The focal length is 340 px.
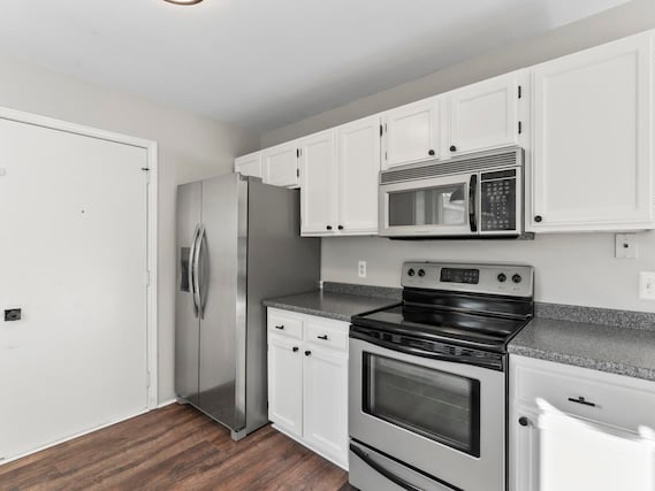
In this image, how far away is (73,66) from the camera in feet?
7.73

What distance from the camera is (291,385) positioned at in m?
2.35

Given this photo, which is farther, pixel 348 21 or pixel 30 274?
pixel 30 274

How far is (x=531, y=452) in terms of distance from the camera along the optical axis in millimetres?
1351

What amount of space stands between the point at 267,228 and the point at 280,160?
66 cm

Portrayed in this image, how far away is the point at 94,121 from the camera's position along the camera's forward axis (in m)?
2.59

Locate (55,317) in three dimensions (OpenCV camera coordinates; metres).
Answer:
(-1.87, 0.50, 2.42)

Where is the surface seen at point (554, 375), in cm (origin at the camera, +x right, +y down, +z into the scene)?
(90, 52, 132)

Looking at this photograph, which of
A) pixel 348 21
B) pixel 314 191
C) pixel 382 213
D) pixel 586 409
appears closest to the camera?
pixel 586 409

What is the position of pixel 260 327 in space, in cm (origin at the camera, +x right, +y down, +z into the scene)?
(-49, 60, 252)

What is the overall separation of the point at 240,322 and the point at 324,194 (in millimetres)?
1103

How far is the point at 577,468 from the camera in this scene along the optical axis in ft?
4.12

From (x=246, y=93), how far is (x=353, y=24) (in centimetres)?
117

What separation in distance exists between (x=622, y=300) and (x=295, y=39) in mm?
2263

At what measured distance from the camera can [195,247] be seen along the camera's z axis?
8.69ft

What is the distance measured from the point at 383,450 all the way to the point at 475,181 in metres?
1.51

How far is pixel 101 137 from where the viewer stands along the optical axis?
8.55 feet

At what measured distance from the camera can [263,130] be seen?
360 cm

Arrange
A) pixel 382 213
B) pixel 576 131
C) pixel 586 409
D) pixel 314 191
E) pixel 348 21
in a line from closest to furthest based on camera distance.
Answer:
pixel 586 409, pixel 576 131, pixel 348 21, pixel 382 213, pixel 314 191

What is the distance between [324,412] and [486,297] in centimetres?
123

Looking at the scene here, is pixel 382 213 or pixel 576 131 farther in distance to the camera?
pixel 382 213

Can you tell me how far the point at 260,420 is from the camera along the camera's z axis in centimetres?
254

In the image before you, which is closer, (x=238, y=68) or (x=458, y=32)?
(x=458, y=32)
